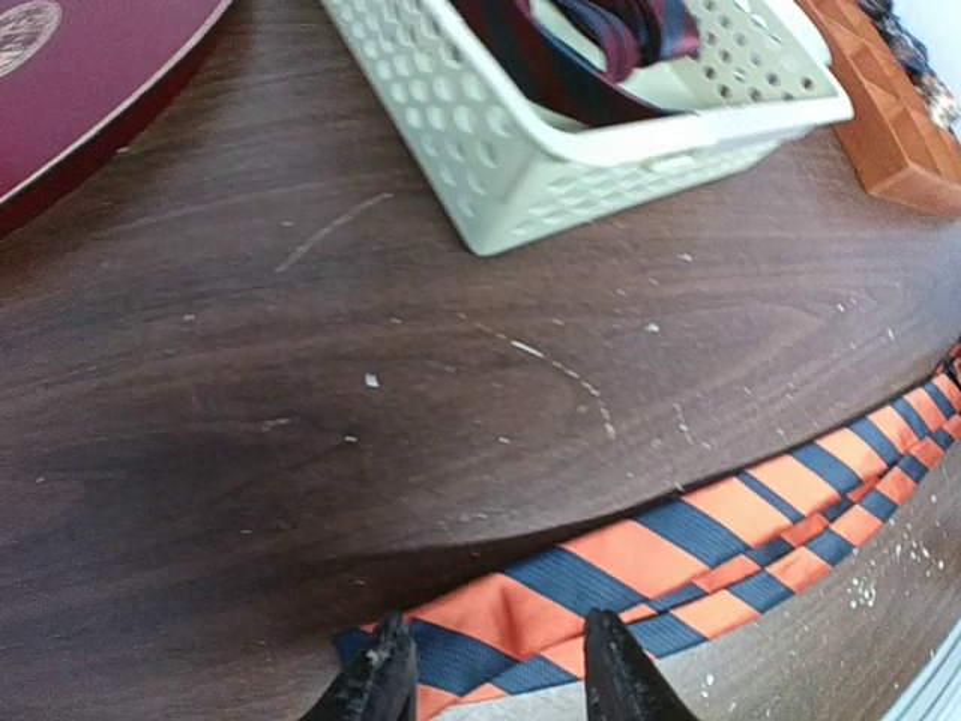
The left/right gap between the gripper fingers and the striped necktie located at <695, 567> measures 8.0 centimeters to the right.
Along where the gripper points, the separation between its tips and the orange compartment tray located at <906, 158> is 26.4 centimeters.
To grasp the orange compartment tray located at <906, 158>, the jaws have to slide right.
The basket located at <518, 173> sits 11.7 centimeters from the gripper's fingertips.
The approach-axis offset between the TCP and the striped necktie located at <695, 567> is 7.3 centimeters.
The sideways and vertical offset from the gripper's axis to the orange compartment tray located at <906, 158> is 31.4 centimeters to the right and 12.3 centimeters up.
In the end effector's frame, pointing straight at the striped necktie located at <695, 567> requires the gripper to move down.
